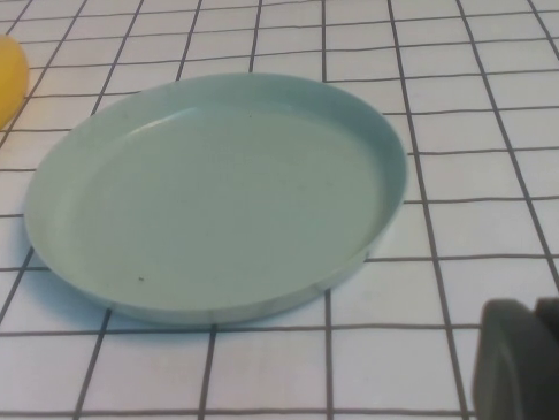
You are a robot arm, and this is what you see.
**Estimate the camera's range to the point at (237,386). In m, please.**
0.277m.

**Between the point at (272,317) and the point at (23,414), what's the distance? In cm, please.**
10.7cm.

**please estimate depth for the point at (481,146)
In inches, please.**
15.2in.

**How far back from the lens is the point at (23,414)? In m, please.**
0.275m.

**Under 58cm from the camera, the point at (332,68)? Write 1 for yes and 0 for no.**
1

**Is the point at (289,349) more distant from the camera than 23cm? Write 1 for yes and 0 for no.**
1

